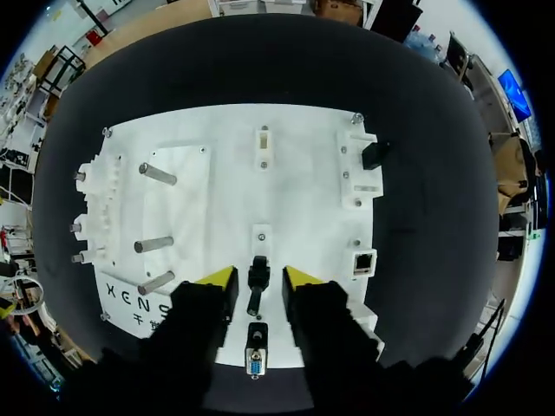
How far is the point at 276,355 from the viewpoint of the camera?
12.9cm

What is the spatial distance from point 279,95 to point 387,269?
197mm

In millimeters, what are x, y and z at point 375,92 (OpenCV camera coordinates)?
(125, -128, 156)

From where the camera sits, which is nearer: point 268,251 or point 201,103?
point 268,251

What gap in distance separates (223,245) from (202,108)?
0.419 ft

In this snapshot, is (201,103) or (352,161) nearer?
(352,161)

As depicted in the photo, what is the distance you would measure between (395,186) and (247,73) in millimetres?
190

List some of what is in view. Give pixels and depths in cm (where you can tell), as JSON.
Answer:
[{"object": "white board", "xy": [294, 174], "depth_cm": 14.4}, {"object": "multi-pin plug", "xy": [254, 362]}, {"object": "small black connector", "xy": [258, 276], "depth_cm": 10.4}]

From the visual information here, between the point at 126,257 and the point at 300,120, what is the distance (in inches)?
8.44

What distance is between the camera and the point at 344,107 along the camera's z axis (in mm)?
154

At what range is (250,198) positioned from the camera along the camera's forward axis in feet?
0.468

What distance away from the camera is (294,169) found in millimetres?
144

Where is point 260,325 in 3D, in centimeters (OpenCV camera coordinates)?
(-0.5, 9.6, 12.1)

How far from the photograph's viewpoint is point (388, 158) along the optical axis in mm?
148

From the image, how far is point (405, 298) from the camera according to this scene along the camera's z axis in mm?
134

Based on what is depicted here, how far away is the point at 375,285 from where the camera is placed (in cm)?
13.7

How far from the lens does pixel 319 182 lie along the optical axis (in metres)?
0.143
